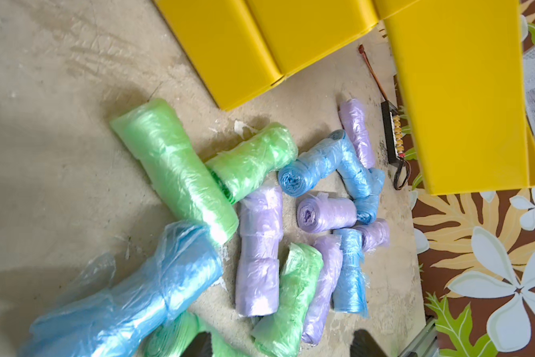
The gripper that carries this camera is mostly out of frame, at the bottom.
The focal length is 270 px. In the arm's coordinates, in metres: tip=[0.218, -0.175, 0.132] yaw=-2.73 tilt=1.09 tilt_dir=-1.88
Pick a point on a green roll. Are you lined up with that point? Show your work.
Green roll: pixel (150, 131)
Where the gripper would land if it went straight down: (155, 317)
Offset right in the image ≈ -0.015 m
Offset up in the image ≈ 0.103 m
Image right, in the arm's axes = (cos(yaw), sin(yaw)) = (cos(-2.73), sin(-2.73)) = (-0.916, -0.400)
Image up, in the arm's axes = (-sin(yaw), cos(yaw)) = (0.400, -0.916)
Move = offset right · image right + offset up · image up = -0.015 · (-0.916, -0.400) + 0.103 · (0.400, -0.916) = (0.055, -0.088) m
New position = tip + move = (0.218, -0.175) + (0.055, -0.088) = (0.273, -0.263) m
Distance to move = √(0.055² + (-0.088)²) = 0.104 m
Lined up (within 0.02 m)? 0.104 ≥ 0.02, so no
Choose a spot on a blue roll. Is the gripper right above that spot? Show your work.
Blue roll: pixel (86, 339)
Where the gripper would land if it went straight down: (155, 317)
Offset right in the image ≈ -0.032 m
Offset up in the image ≈ -0.004 m
Image right, in the arm's axes = (cos(yaw), sin(yaw)) = (cos(-2.73), sin(-2.73)) = (-0.916, -0.400)
Image up, in the arm's axes = (-sin(yaw), cos(yaw)) = (0.400, -0.916)
Move = offset right · image right + offset up · image up = -0.032 · (-0.916, -0.400) + (-0.004) · (0.400, -0.916) = (0.028, 0.016) m
New position = tip + move = (0.218, -0.175) + (0.028, 0.016) = (0.246, -0.159) m
Distance to move = √(0.028² + 0.016²) = 0.032 m
Lined up (within 0.02 m)? 0.032 ≥ 0.02, so no
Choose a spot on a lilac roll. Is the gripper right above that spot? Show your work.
Lilac roll: pixel (257, 275)
Where the gripper would land if it went straight down: (155, 317)
Offset right in the image ≈ 0.083 m
Offset up in the image ≈ 0.020 m
Image right, in the arm's axes = (cos(yaw), sin(yaw)) = (cos(-2.73), sin(-2.73)) = (-0.916, -0.400)
Image up, in the arm's axes = (-sin(yaw), cos(yaw)) = (0.400, -0.916)
Move = offset right · image right + offset up · image up = 0.083 · (-0.916, -0.400) + 0.020 · (0.400, -0.916) = (-0.068, -0.052) m
New position = tip + move = (0.218, -0.175) + (-0.068, -0.052) = (0.150, -0.227) m
Distance to move = √((-0.068)² + (-0.052)²) = 0.086 m
Lined up (within 0.02 m)? 0.086 ≥ 0.02, so no
